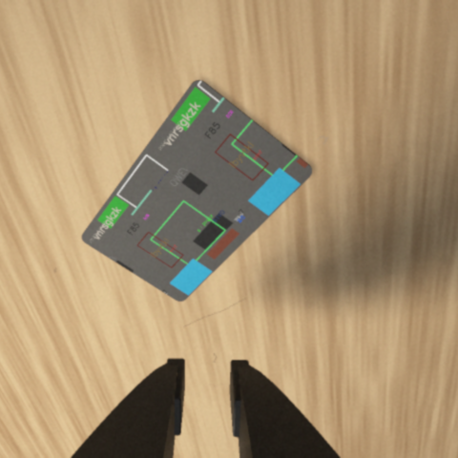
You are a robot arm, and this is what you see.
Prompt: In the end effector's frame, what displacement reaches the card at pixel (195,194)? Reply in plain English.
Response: 0.005 meters left, 0.072 meters up and 0.010 meters forward in the hand's frame.

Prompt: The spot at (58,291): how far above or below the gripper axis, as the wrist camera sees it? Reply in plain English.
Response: Jog 0.022 meters up.

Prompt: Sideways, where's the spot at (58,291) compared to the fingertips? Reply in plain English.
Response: My estimate is 0.070 meters left.

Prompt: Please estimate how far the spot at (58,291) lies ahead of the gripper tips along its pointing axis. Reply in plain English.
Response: Still 0.035 meters.

